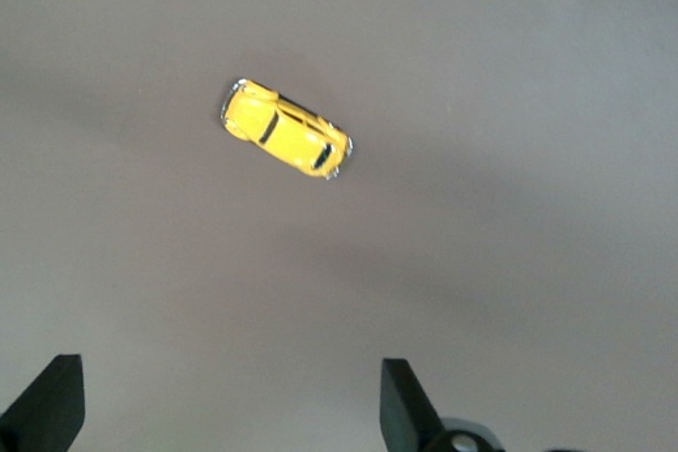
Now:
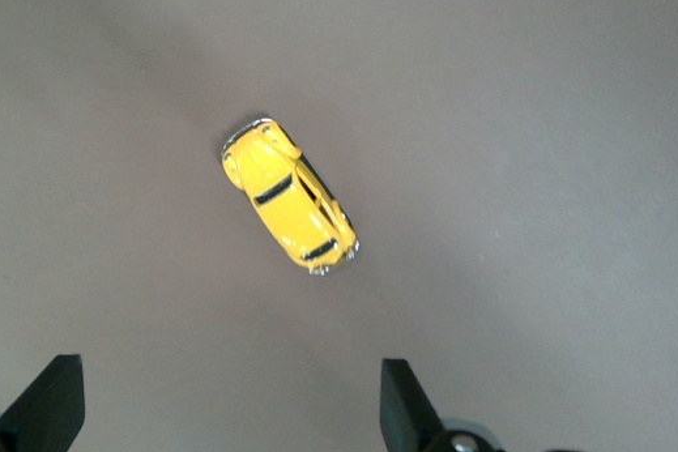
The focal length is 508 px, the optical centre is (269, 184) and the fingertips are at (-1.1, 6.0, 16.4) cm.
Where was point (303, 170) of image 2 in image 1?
[284, 104]
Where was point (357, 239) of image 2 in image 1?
[348, 136]
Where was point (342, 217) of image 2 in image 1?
[329, 125]
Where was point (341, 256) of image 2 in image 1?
[343, 155]
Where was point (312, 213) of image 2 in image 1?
[305, 132]
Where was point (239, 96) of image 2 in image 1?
[214, 73]
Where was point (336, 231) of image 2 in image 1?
[329, 138]
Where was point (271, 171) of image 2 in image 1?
[261, 116]
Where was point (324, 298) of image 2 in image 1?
[346, 193]
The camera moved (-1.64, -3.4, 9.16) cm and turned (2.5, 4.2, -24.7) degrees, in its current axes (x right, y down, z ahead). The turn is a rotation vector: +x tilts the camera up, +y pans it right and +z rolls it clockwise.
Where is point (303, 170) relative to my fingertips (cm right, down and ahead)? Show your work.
Match in image 1: (284, 104)
Lens distortion: small
With the camera's turn undone = (284, 104) rotated by (-2.5, -4.2, 24.7) degrees = (275, 132)
Shift in y = 132 - 170 = -38 px
Pixels from centre = 132 - 184 = -52 px
Depth = (focal length * move down - pixels from centre * move ahead) / shift = (508 * (-3.4) - (-52) * 9.16) / (-38) = (-1727.2 - (-476.32)) / (-38) = -1250.88 / (-38) = 32.9 cm
Right of the camera = (x - centre x) * depth / focal length = (303 - 269) * 32.9 / 508 = 2.2 cm
Down from the camera = (y - centre y) * depth / focal length = (170 - 184) * 32.9 / 508 = -0.9 cm
Offset = (right, down, depth) - fingertips = (2.2, -0.9, 32.9) - (-1.1, 6.0, 16.4) = (3.3, -6.9, 16.5) cm
Between the fingers? no
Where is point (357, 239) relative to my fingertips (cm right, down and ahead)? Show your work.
Match in image 1: (348, 136)
Lens distortion: small
With the camera's turn undone = (348, 136) rotated by (-2.5, -4.2, 24.7) degrees = (319, 187)
Shift in y = 187 - 239 = -52 px
Pixels from centre = 187 - 184 = 3 px
Depth = (focal length * move down - pixels from centre * move ahead) / shift = (508 * (-3.4) - 3 * 9.16) / (-52) = (-1727.2 - 27.48) / (-52) = -1754.68 / (-52) = 33.7 cm
Right of the camera = (x - centre x) * depth / focal length = (357 - 269) * 33.7 / 508 = 5.8 cm
Down from the camera = (y - centre y) * depth / focal length = (239 - 184) * 33.7 / 508 = 3.6 cm
Offset = (right, down, depth) - fingertips = (5.8, 3.6, 33.7) - (-1.1, 6.0, 16.4) = (6.9, -2.4, 17.3) cm
Between the fingers? no
